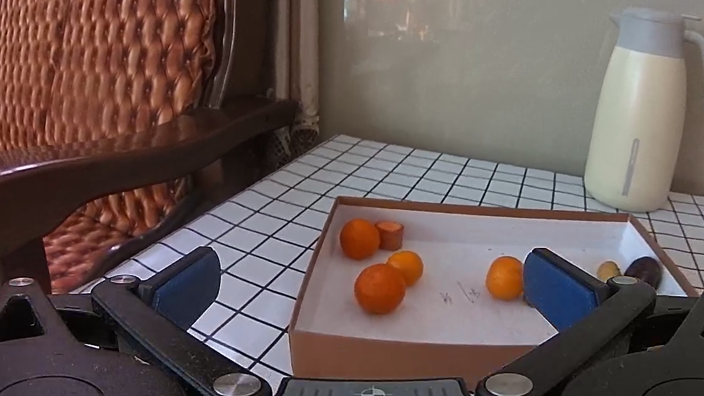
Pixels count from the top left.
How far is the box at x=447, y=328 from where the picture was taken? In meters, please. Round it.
0.36 m
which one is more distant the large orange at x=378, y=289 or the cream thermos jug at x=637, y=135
the cream thermos jug
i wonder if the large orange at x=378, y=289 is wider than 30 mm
yes
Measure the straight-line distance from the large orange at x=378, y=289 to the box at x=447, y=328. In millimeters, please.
67 mm
